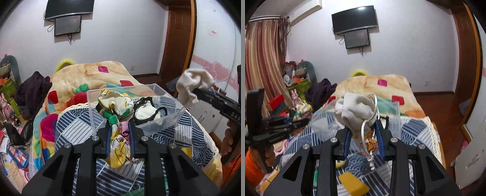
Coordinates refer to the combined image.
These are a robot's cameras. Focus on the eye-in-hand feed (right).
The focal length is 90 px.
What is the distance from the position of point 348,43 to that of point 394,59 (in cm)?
77.9

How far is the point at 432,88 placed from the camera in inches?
58.97

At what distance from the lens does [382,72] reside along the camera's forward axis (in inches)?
60.10

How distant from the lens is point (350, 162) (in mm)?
203

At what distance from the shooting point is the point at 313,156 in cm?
6.2

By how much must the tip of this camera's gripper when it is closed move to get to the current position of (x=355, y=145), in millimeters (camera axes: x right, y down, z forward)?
(-21, 82, 94)

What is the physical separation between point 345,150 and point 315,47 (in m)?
1.93

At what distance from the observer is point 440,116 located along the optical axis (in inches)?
40.50

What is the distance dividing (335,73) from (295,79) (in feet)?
2.54

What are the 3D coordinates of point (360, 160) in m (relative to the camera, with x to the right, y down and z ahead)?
(-0.007, 0.156, 0.206)

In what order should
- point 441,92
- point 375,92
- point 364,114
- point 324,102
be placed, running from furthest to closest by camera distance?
1. point 441,92
2. point 324,102
3. point 375,92
4. point 364,114

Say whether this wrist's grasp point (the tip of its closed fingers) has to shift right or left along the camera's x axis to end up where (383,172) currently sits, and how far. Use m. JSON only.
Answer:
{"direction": "right", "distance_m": 0.048}

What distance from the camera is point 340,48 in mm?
1402

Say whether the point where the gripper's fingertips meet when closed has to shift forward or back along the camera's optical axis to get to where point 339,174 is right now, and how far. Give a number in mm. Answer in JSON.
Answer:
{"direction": "forward", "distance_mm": 42}

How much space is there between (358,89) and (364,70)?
2.939ft

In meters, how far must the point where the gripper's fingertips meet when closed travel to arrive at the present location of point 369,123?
0.03

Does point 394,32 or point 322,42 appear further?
point 322,42

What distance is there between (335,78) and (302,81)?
649 mm

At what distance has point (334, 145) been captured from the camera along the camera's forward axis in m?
0.07

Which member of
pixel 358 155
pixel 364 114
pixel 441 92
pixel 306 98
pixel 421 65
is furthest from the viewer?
pixel 441 92

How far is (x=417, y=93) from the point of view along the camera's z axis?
158.2cm

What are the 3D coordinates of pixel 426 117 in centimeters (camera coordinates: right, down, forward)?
(25.9, 7.1, 31.2)

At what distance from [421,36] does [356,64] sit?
128.4 centimetres

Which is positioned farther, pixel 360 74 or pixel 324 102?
pixel 360 74

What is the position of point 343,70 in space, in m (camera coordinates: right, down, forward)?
(-0.354, -0.543, 1.599)

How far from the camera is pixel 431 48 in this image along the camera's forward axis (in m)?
1.12

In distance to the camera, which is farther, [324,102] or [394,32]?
[394,32]
